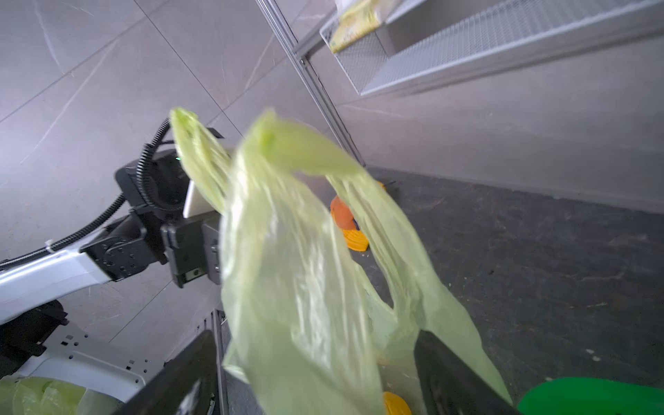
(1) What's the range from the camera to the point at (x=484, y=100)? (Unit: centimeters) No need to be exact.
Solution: About 41 cm.
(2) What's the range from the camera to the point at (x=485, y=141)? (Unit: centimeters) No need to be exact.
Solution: About 45 cm.
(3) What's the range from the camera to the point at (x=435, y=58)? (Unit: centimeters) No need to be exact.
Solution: About 32 cm.
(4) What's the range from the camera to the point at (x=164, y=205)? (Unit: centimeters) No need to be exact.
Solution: About 27 cm.
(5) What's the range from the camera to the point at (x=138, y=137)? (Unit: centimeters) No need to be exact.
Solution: About 61 cm.
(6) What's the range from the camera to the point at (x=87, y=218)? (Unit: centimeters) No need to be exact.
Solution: About 59 cm.
